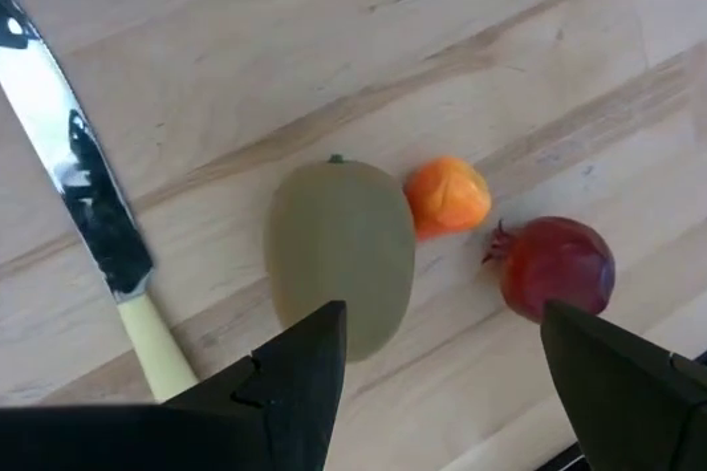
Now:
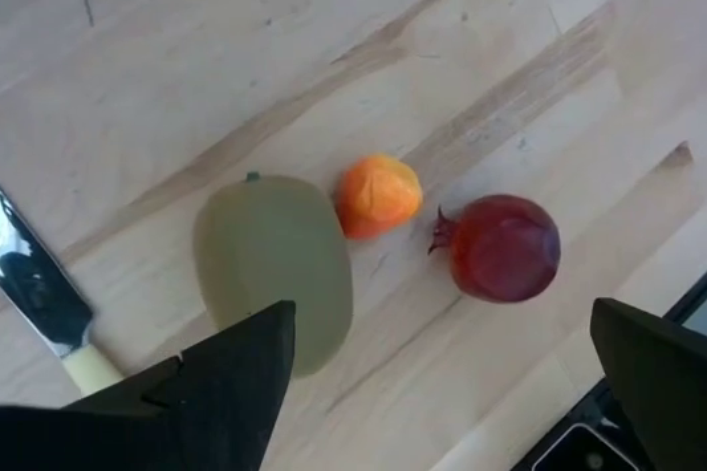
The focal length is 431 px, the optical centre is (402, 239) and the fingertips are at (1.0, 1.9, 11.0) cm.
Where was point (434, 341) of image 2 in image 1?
[466, 349]
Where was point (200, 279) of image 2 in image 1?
[265, 250]
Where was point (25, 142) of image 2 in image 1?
[123, 88]
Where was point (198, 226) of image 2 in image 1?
[275, 199]
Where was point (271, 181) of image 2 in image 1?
[352, 166]
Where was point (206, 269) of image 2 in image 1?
[273, 242]
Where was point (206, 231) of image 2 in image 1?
[284, 206]
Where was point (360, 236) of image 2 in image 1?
[422, 235]
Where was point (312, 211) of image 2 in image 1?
[386, 204]
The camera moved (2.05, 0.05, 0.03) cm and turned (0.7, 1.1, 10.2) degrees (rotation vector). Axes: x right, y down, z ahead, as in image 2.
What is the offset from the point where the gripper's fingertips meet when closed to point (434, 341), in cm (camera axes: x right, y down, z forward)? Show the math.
Match in image 1: (466, 349)
Lens distortion: small
Corrected for the turn = (466, 349) rotated by (-0.7, -1.1, -10.2) degrees = (477, 342)
Shift in x = 477 - 434 = 43 px
Pixels from centre = 477 - 402 = 75 px
Depth = (focal length * move right - pixels from centre * move ahead) / shift = (431 * 2.05 - 75 * 0.03) / 43 = (883.55 - 2.25) / 43 = 881.3 / 43 = 20.5 cm
Right of the camera = (x - centre x) * depth / focal length = (434 - 402) * 20.5 / 431 = 1.5 cm
Down from the camera = (y - centre y) * depth / focal length = (341 - 239) * 20.5 / 431 = 4.9 cm
From the fingertips = (right, down, depth) - fingertips = (1.5, 4.9, 20.5) - (1.0, 1.9, 11.0) = (0.5, 3.0, 9.5) cm
If I closed now, would that point be between the fingertips? no
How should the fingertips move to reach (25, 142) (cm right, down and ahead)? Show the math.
Match in image 1: (123, 88)
Lens distortion: small
Corrected for the turn = (123, 88) rotated by (-0.7, -1.1, -10.2) degrees = (90, 145)
Shift in x = 90 - 25 = 65 px
Pixels from centre = 90 - 402 = -312 px
Depth = (focal length * move right - pixels from centre * move ahead) / shift = (431 * 2.05 - (-312) * 0.03) / 65 = (883.55 - (-9.36)) / 65 = 892.91 / 65 = 13.7 cm
Right of the camera: about -12.2 cm
Down from the camera: about -3.1 cm
From the fingertips = (right, down, depth) - fingertips = (-12.2, -3.1, 13.7) - (1.0, 1.9, 11.0) = (-13.2, -5.0, 2.7) cm
If I closed now, would that point be between the fingertips? no
